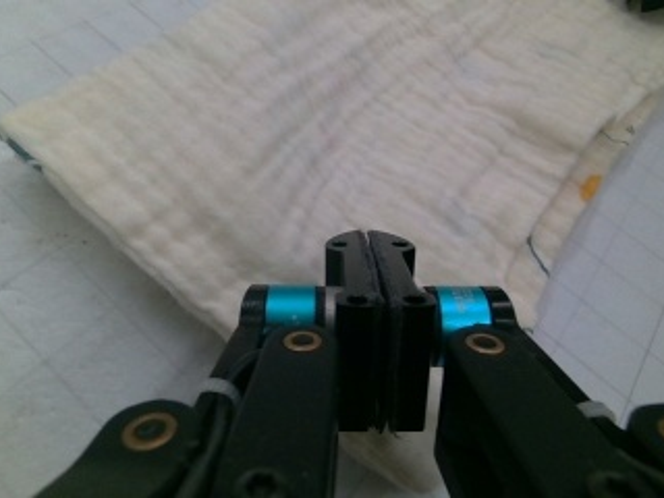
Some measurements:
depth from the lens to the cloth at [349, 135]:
159 mm.
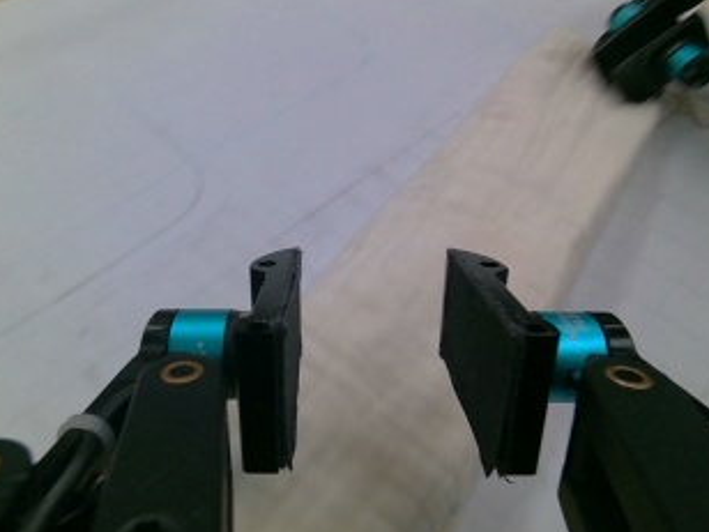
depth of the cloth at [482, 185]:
217 mm.
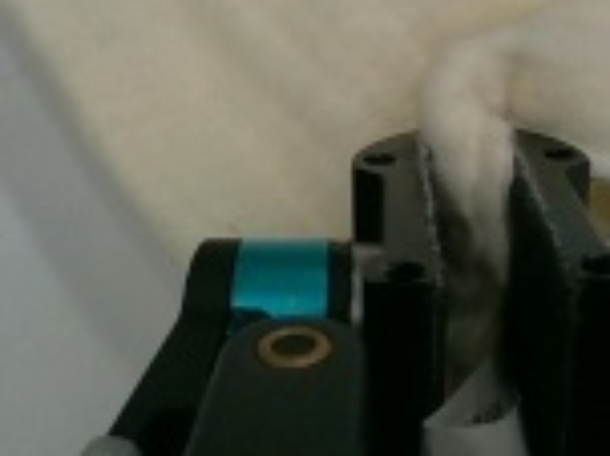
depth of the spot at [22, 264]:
134 mm.
